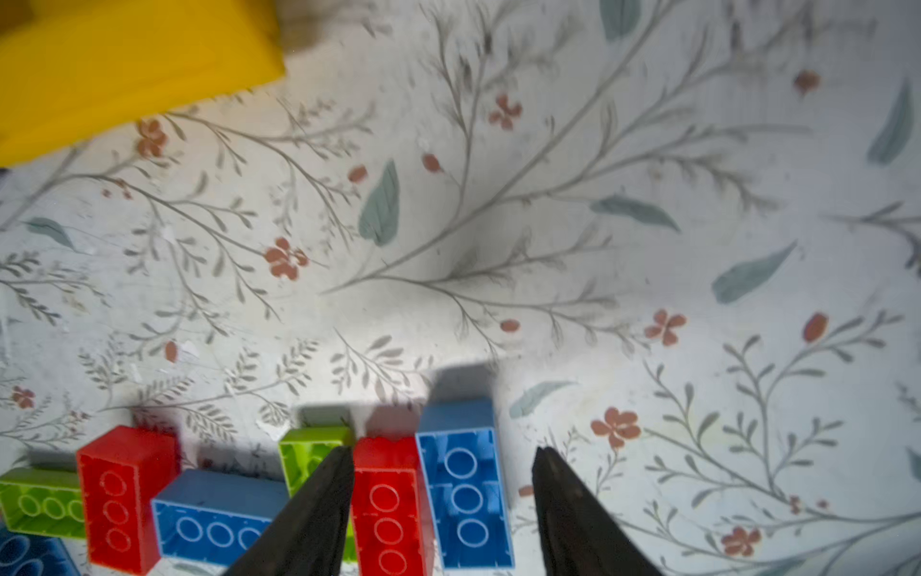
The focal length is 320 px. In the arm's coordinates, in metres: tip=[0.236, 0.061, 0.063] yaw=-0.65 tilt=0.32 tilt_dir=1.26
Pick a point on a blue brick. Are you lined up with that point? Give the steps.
Blue brick: pixel (455, 437)
Where the gripper would land: (462, 380)
Offset right in the picture ≈ 0.000 m
Offset up in the picture ≈ -0.016 m
Picture right, in the arm's axes = (cos(yaw), sin(yaw)) = (cos(-0.65), sin(-0.65)) = (0.796, -0.605)
Picture up, in the arm's axes = (-sin(yaw), cos(yaw)) = (0.605, 0.796)
Move = offset right × picture right + offset up × picture up = 0.000 × (0.796, -0.605) + (-0.016) × (0.605, 0.796) = (-0.010, -0.013) m
Target = tip + move = (0.236, 0.061) + (-0.010, -0.013) = (0.226, 0.048) m
Length of the move = √((-0.010)² + (-0.013)²) = 0.016 m
Lined up (within 0.02 m)? 0.016 < 0.02, so yes
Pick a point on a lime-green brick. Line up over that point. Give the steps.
Lime-green brick: pixel (305, 445)
Where the gripper would land: (462, 380)
Offset right in the picture ≈ -0.074 m
Offset up in the picture ≈ -0.032 m
Picture right, in the arm's axes = (cos(yaw), sin(yaw)) = (cos(-0.65), sin(-0.65)) = (0.796, -0.605)
Picture up, in the arm's axes = (-sin(yaw), cos(yaw)) = (0.605, 0.796)
Move = offset right × picture right + offset up × picture up = -0.074 × (0.796, -0.605) + (-0.032) × (0.605, 0.796) = (-0.078, 0.019) m
Target = tip + move = (0.236, 0.061) + (-0.078, 0.019) = (0.158, 0.080) m
Length of the move = √((-0.078)² + 0.019²) = 0.080 m
Lined up to begin with (within 0.02 m)? 0.080 ≥ 0.02, so no
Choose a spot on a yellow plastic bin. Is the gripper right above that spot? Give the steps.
Yellow plastic bin: pixel (100, 63)
Where the gripper would land: (462, 380)
Offset right in the picture ≈ -0.110 m
Offset up in the picture ≈ 0.111 m
Picture right, in the arm's axes = (cos(yaw), sin(yaw)) = (cos(-0.65), sin(-0.65)) = (0.796, -0.605)
Picture up, in the arm's axes = (-sin(yaw), cos(yaw)) = (0.605, 0.796)
Move = offset right × picture right + offset up × picture up = -0.110 × (0.796, -0.605) + 0.111 × (0.605, 0.796) = (-0.020, 0.155) m
Target = tip + move = (0.236, 0.061) + (-0.020, 0.155) = (0.216, 0.216) m
Length of the move = √((-0.020)² + 0.155²) = 0.156 m
Lined up (within 0.02 m)? 0.156 ≥ 0.02, so no
